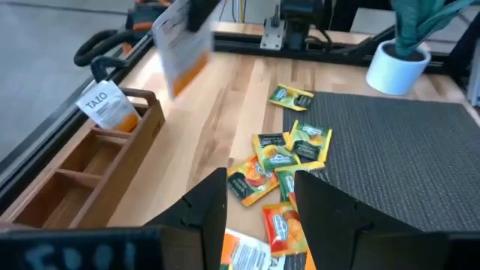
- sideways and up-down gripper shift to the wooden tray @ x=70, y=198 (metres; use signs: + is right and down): (-0.243, 0.134)
